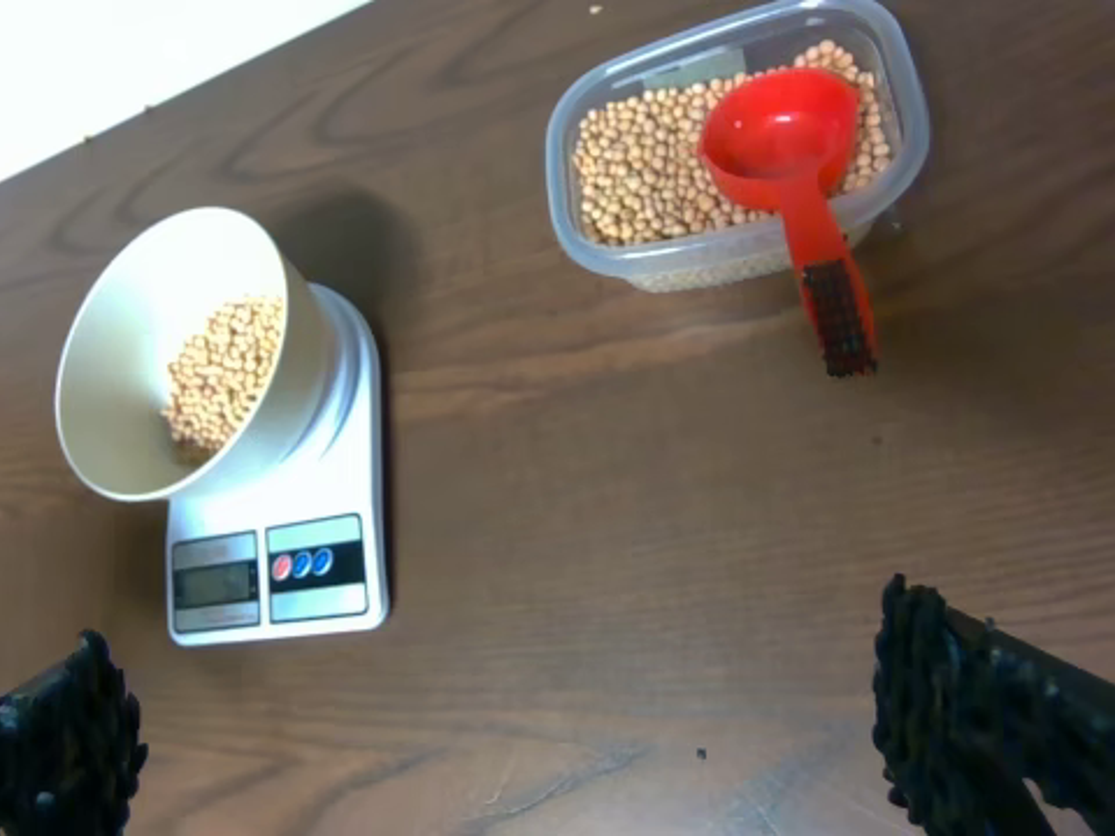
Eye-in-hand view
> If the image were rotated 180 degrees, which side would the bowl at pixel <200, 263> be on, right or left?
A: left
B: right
B
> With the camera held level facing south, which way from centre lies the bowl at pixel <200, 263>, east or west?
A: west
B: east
B
